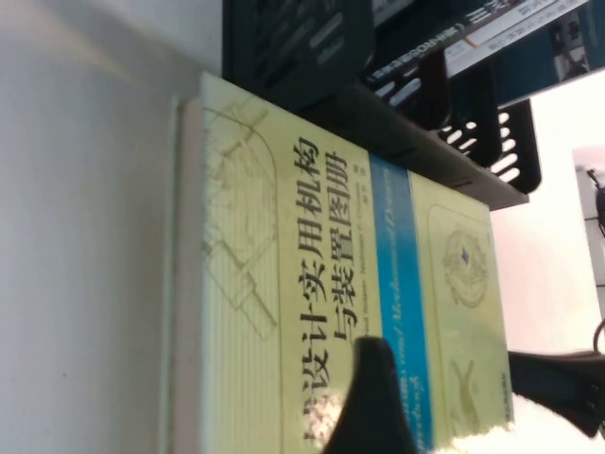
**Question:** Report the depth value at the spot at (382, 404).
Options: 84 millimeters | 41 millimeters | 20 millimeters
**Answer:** 84 millimeters

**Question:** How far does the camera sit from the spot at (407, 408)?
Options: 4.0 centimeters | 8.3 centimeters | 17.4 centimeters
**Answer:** 8.3 centimeters

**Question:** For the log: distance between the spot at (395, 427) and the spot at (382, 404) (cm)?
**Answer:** 0.6 centimeters

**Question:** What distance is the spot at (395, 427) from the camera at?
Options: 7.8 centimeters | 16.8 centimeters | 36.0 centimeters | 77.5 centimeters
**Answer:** 7.8 centimeters

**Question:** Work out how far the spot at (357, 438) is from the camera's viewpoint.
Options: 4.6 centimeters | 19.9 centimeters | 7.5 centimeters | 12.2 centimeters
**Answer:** 7.5 centimeters

